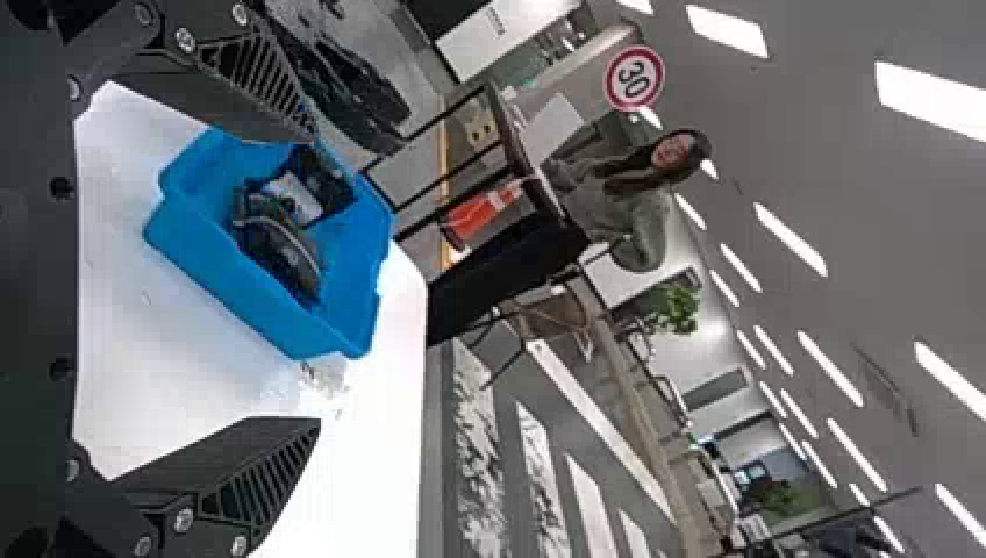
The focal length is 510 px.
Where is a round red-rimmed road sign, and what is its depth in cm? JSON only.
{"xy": [636, 68], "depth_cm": 351.9}
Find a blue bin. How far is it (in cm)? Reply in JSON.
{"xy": [317, 331], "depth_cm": 47.0}
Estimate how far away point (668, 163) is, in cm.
212.8
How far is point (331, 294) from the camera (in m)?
0.605
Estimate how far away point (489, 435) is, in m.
2.711
